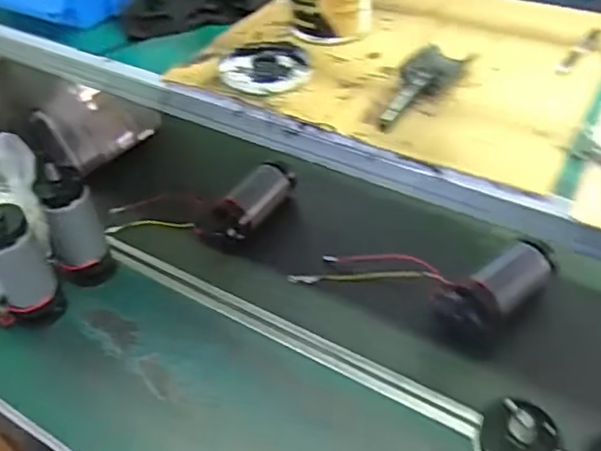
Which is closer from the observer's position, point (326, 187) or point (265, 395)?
point (265, 395)

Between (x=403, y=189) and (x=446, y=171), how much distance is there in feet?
0.232

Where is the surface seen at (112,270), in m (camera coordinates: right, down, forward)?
(-0.323, 0.077, 1.016)

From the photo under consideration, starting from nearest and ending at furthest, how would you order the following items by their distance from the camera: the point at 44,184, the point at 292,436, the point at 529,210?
the point at 529,210, the point at 292,436, the point at 44,184

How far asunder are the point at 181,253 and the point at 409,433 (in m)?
0.538

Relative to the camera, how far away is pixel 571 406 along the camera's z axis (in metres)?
1.128

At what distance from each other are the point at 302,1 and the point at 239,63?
0.129 metres

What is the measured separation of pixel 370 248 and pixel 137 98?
1.612 ft

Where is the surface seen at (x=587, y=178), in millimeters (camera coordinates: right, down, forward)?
(286, -47, 588)

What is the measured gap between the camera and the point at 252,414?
2.769ft

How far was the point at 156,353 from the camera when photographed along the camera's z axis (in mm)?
926

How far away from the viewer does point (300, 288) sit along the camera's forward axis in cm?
105.2

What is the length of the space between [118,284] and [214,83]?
0.429 metres

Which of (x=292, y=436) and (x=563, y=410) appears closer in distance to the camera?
(x=292, y=436)

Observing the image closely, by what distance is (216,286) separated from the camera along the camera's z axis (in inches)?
42.23

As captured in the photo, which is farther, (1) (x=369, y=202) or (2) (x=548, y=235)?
(1) (x=369, y=202)

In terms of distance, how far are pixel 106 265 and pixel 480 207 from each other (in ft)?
2.150

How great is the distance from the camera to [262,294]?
41.75 inches

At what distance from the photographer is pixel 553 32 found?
833mm

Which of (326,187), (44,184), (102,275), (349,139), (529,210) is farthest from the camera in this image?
(326,187)

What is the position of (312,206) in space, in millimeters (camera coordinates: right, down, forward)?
(24, -36, 1130)

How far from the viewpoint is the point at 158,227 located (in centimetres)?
113.6

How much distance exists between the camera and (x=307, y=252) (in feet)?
3.626
